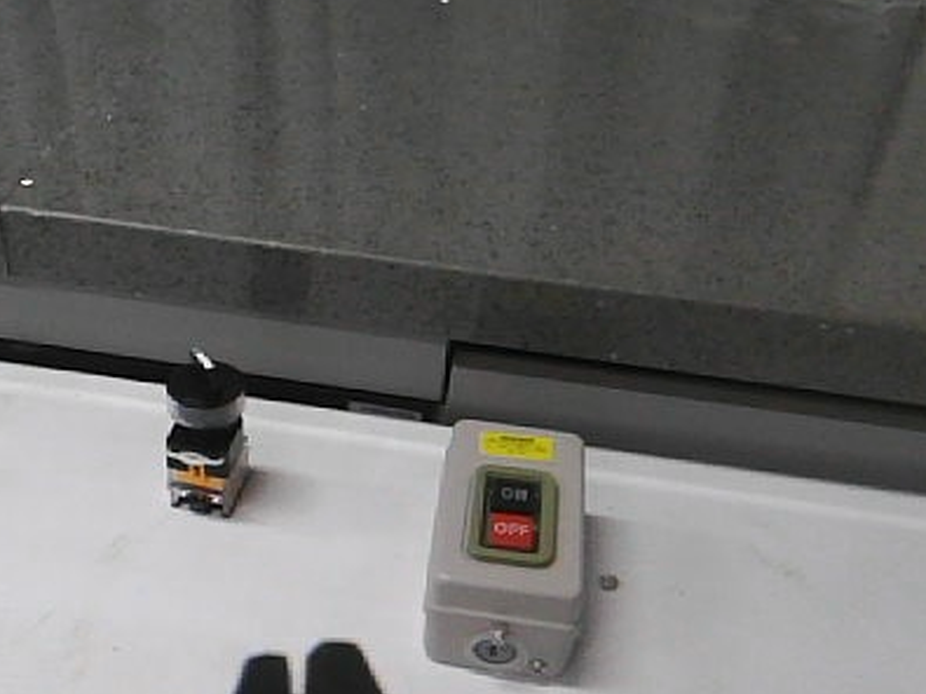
Prompt: Judging by the image, how wide do you think the grey switch box at <505, 584> is?
Response: 5.7cm

Prompt: From the image, estimate how long the grey switch box at <505, 584> really is.
Response: 10.7cm

Prompt: distance camera the grey switch box at <505, 584>
Response: 42.9cm

